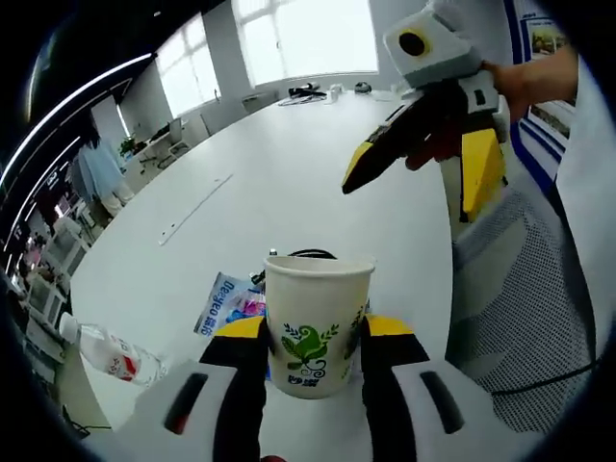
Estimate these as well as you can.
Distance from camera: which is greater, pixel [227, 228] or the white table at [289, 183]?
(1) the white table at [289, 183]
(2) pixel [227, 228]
1
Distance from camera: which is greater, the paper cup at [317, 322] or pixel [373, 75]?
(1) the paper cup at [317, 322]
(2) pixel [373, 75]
2
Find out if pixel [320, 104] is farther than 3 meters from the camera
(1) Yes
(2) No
2
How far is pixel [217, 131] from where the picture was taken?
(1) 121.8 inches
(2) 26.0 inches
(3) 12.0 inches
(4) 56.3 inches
4
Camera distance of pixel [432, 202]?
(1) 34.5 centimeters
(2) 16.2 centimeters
1
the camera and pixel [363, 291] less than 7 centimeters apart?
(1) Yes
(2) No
2
